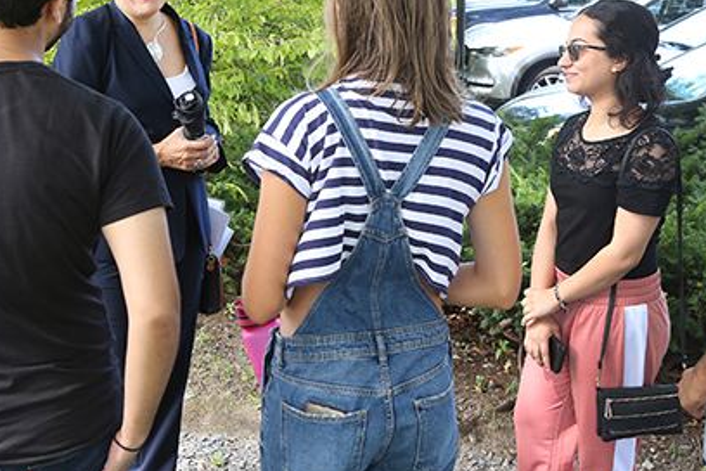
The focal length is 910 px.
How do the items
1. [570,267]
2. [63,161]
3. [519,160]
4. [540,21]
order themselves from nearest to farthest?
[63,161] < [570,267] < [519,160] < [540,21]

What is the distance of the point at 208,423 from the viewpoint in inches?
161

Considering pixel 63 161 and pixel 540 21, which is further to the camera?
pixel 540 21

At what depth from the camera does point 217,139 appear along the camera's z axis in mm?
3020

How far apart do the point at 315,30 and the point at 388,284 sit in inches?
133

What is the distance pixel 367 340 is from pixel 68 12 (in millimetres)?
898

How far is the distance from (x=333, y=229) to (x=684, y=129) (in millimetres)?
4851

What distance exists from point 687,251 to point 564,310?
1.26m

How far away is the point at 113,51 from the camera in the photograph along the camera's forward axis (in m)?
2.88

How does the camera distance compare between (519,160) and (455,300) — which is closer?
(455,300)

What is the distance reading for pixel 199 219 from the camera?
119 inches

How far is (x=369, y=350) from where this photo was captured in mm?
1912

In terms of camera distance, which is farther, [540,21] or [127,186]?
[540,21]

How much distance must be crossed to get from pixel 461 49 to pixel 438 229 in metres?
3.56

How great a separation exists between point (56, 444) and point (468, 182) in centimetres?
97

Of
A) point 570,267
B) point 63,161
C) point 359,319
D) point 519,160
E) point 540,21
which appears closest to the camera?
point 63,161

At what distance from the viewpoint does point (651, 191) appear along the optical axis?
270cm

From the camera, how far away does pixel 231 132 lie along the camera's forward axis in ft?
18.1

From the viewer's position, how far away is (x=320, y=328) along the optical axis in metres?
1.91

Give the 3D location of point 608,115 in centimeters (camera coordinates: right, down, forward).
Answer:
(78, -37, 287)

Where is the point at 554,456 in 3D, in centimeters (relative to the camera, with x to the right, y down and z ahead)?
(64, 71, 304)

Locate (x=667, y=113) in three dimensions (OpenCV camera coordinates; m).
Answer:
(2.17, -0.85, 6.48)

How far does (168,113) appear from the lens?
9.75 feet
